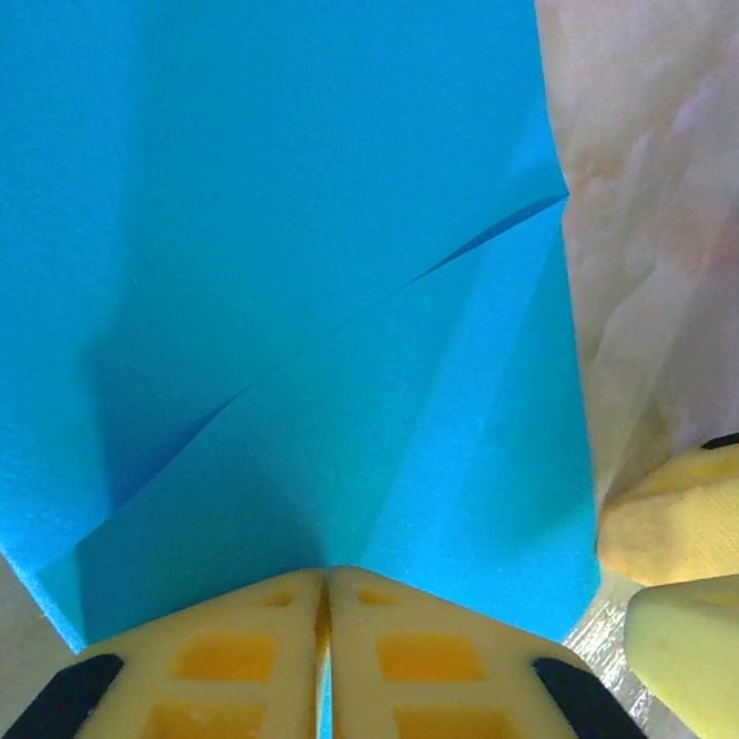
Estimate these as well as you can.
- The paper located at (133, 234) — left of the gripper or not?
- Yes.
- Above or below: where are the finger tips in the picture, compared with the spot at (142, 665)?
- Above.
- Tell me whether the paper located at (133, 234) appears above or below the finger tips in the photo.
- Above.
